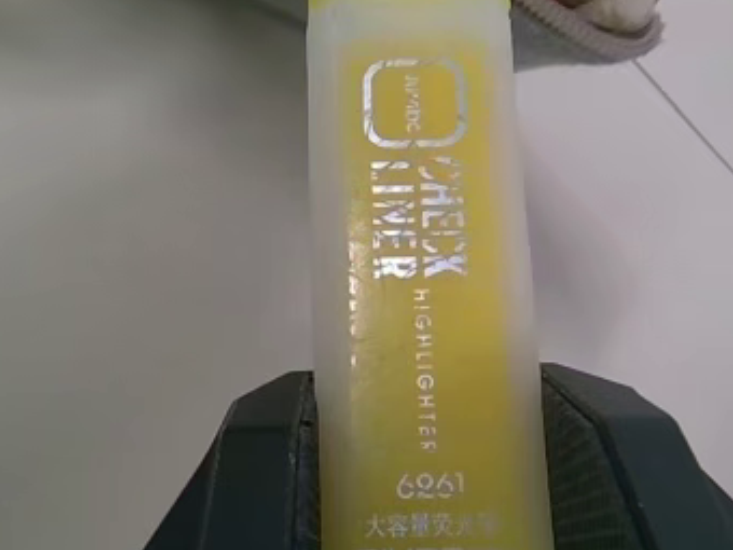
[INFO] pixel column 37, row 44 distance from viewpoint: 0.200 m
[INFO] camera range to pixel column 512, row 449: 0.086 m
[INFO] lens-to-pixel column 380, row 283 distance: 0.091 m
[INFO] depth to pixel column 641, row 441: 0.074 m
[INFO] pixel column 365, row 458 to pixel column 37, row 44 dist: 0.156 m
